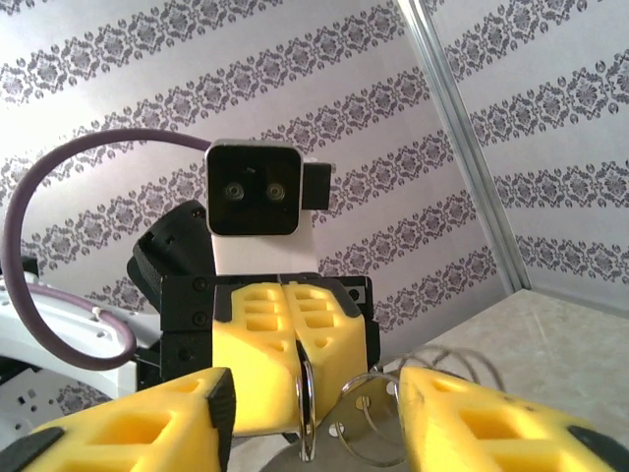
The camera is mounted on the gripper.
The z-distance from the camera to the spot at pixel (375, 209) is 785 millimetres.
The z-distance from the camera to the spot at pixel (444, 199) is 810 millimetres.
Of the spot at pixel (521, 266) and the spot at pixel (434, 395), the shallower in depth is the spot at pixel (434, 395).
Of the two, the spot at pixel (408, 284) and the spot at pixel (547, 155), the one nearest the camera is the spot at pixel (547, 155).
In this image, the depth of the spot at pixel (135, 53) is roughly 676 millimetres.
A string stretched from the spot at pixel (375, 209) to the spot at pixel (135, 53) would measure 527 millimetres.
